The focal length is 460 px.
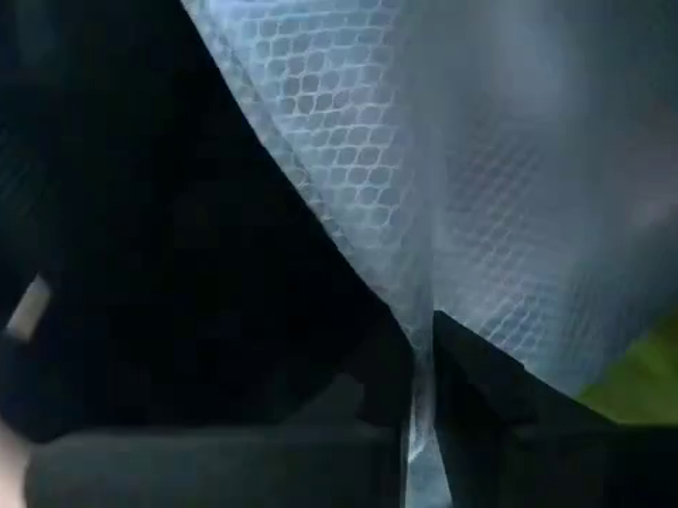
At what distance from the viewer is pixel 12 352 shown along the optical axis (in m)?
0.115

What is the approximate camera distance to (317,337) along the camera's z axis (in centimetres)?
13.8

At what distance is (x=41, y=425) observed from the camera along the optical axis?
11.2 cm

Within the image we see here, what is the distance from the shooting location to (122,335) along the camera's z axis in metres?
0.123

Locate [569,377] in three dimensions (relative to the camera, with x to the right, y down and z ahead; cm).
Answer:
(7.3, 3.9, 13.7)

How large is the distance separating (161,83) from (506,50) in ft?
0.338

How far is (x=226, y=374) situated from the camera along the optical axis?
0.422ft

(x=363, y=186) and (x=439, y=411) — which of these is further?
(x=363, y=186)

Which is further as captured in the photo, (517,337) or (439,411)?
(517,337)

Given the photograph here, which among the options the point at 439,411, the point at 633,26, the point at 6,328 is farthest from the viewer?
the point at 633,26

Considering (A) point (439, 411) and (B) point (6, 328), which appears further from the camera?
(B) point (6, 328)

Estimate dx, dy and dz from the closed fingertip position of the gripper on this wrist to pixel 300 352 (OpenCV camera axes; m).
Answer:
(-0.031, 0.010, 0.028)

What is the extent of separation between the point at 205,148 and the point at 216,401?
7.3 centimetres

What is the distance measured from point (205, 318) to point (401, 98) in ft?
0.266

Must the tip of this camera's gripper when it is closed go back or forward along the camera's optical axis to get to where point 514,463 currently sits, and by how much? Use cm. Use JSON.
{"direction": "back", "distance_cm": 5.6}

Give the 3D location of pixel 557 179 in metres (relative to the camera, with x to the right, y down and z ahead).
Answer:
(0.069, -0.023, 0.139)

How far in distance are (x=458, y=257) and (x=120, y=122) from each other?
104 mm

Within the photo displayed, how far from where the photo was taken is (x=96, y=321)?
12.2 cm

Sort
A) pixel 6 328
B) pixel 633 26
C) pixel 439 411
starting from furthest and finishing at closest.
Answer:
1. pixel 633 26
2. pixel 6 328
3. pixel 439 411

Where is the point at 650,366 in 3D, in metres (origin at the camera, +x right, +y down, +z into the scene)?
(0.104, 0.038, 0.143)

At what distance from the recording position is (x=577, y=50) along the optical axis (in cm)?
13.9

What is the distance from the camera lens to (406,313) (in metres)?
0.101

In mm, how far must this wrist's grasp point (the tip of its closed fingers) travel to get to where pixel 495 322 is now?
33

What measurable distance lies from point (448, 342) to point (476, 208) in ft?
0.194

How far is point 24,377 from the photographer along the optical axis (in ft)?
0.373

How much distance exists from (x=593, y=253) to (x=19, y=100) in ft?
0.571

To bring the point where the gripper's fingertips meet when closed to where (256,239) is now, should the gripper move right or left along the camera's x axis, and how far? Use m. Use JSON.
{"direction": "left", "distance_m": 0.044}
